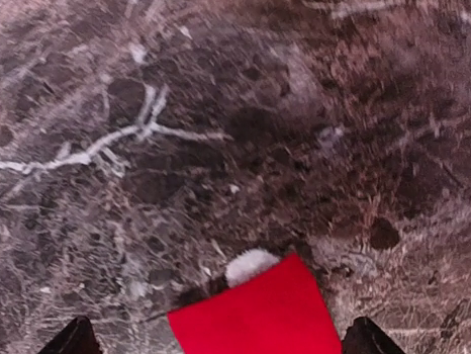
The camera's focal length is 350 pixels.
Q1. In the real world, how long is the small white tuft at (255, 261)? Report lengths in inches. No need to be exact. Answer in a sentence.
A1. My estimate is 1in.

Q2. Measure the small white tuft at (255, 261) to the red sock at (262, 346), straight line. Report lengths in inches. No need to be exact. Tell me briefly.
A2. Roughly 2in.

